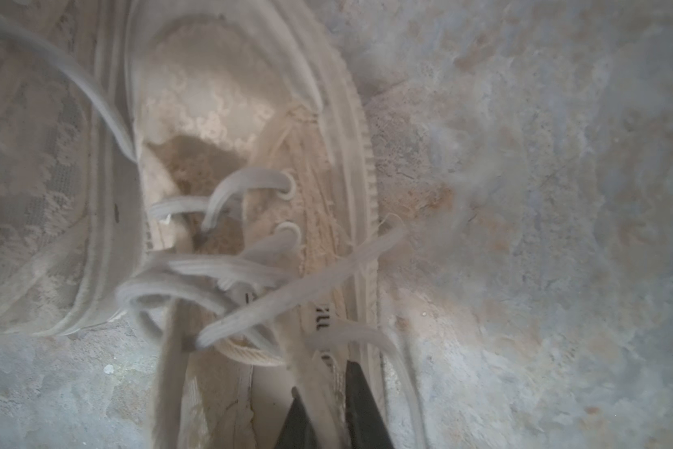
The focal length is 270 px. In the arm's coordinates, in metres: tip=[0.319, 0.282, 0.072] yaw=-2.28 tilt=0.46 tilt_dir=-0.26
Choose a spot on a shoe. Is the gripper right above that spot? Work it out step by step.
Shoe: pixel (218, 54)
Where the gripper would land: (355, 311)
Gap right in the image: about -0.050 m
Gap up in the image: about 0.110 m
Image right, in the arm's axes = (cos(yaw), sin(yaw)) = (cos(-2.28), sin(-2.28)) = (-0.651, -0.759)
Image up, in the arm's axes = (-sin(yaw), cos(yaw)) = (0.759, -0.651)
Move = gap right * image right + gap up * image up = -0.050 * (-0.651, -0.759) + 0.110 * (0.759, -0.651) = (0.116, -0.034) m
New position = tip + move = (0.319, 0.282) + (0.116, -0.034) = (0.435, 0.248) m
Length of the move = sqrt(0.116^2 + (-0.034)^2) = 0.121 m
Lined up (within 0.02 m)? 0.121 >= 0.02, so no
